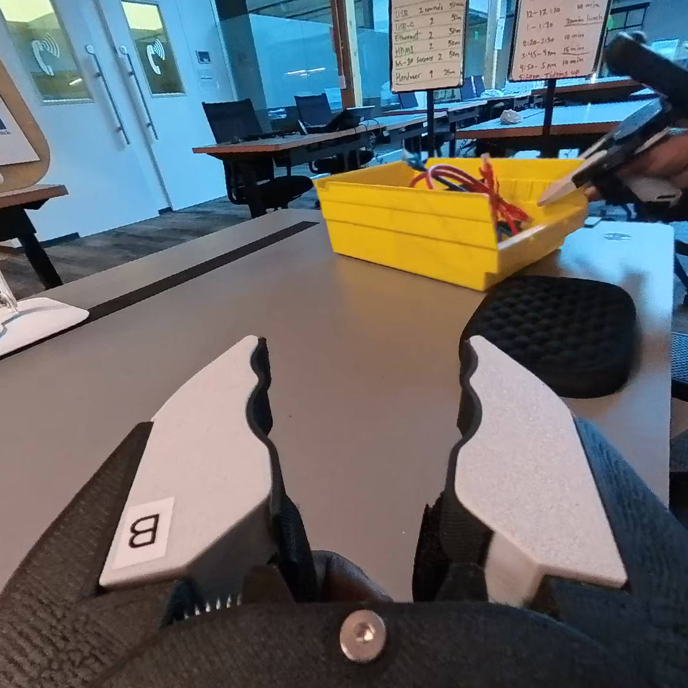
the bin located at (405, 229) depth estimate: 46.6 centimeters
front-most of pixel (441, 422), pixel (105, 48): pixel (441, 422)
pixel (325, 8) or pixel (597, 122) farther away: pixel (325, 8)
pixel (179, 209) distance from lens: 513.2 centimeters
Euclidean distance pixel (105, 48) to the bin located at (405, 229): 526.3 centimeters
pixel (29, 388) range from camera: 36.6 centimeters
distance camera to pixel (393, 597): 16.5 centimeters
